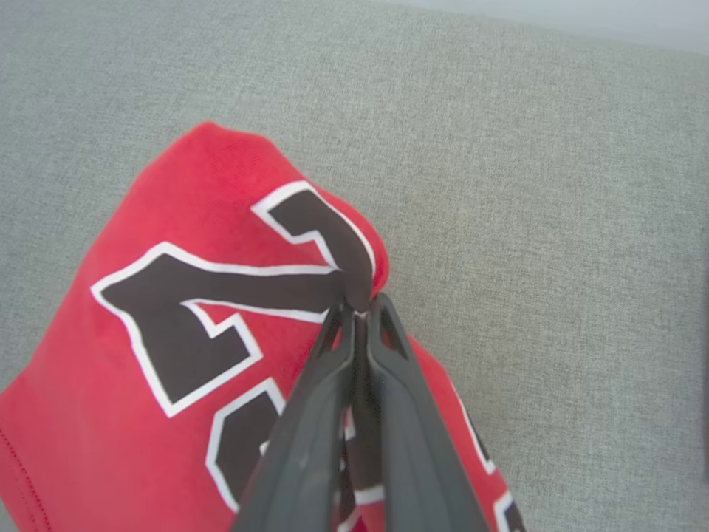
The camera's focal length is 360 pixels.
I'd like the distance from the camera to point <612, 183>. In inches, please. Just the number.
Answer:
7.8
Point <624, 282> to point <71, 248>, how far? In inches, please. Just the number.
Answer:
11.6
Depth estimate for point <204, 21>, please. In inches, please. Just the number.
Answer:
10.1
